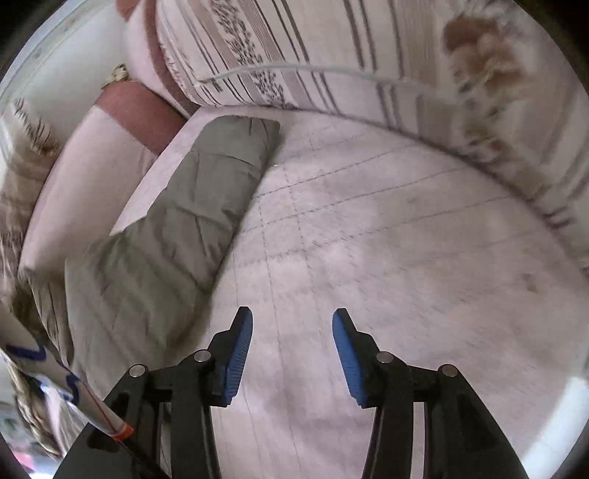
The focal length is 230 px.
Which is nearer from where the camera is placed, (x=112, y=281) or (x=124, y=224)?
(x=112, y=281)

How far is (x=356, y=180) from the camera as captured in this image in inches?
7.21

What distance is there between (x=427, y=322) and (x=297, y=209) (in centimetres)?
13.9

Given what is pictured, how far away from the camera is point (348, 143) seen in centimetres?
19.9

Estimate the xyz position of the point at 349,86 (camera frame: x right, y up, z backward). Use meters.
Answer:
(0.056, 0.161, -0.169)

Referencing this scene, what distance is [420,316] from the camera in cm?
12.9

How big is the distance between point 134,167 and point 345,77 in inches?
16.94

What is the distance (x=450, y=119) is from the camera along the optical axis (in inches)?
4.80

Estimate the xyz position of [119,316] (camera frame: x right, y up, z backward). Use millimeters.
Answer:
(-150, -54, -152)

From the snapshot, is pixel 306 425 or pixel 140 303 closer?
pixel 306 425

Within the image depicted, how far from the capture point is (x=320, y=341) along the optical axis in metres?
0.151

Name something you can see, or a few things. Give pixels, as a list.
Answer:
- striped cushion [331,55]

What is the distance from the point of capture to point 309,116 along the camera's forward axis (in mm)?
237

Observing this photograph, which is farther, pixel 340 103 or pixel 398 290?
pixel 340 103

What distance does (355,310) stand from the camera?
0.489 feet

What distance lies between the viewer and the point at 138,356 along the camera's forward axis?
0.468 feet

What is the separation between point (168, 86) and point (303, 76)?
348mm
